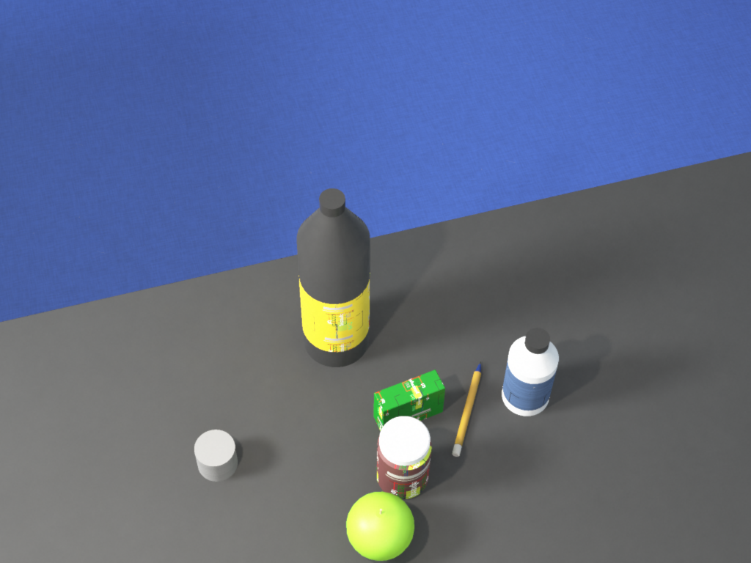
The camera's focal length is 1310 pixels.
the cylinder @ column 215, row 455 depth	1.61 m
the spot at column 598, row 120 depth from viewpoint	2.92 m
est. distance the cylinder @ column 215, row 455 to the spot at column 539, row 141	1.48 m
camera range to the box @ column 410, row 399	1.63 m
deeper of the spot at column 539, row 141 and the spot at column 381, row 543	the spot at column 539, row 141
